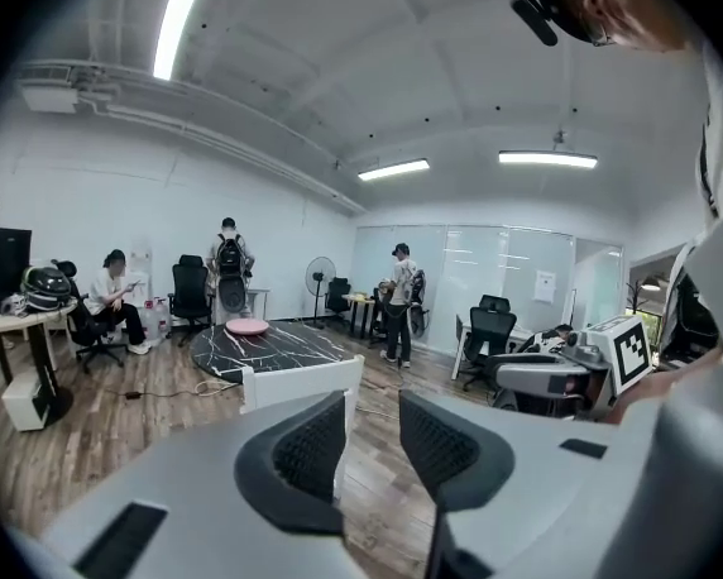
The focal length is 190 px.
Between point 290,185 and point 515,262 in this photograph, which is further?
point 290,185

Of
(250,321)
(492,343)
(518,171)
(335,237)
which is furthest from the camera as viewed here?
(335,237)

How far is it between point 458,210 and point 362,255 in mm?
2227

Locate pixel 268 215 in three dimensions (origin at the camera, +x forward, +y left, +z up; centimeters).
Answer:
(311.8, 164.7, 132.1)

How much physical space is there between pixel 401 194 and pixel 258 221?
2.863 metres

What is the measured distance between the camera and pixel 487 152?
2.452m

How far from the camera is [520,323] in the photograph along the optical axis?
2.427m

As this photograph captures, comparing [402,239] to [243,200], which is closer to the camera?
[243,200]

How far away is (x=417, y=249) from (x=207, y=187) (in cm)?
371.6

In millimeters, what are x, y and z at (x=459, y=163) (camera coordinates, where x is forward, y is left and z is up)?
(2958, -1785, 2374)

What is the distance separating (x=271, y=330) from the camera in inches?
43.04

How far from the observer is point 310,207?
371.9 centimetres

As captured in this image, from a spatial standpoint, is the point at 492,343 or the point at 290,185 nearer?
the point at 492,343

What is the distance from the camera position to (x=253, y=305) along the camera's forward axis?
3.073 meters

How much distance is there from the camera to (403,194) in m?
3.767

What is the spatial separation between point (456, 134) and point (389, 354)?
3.432m

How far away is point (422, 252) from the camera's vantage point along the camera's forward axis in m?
3.497

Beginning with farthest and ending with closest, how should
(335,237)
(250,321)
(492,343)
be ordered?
(335,237) > (492,343) > (250,321)

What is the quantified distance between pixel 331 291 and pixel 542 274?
12.829 ft

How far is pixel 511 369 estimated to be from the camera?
0.482 feet

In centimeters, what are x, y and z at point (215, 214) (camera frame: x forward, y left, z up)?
(245.3, 223.7, 117.4)

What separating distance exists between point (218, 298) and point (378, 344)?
2.570 m

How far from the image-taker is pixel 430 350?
321.2cm
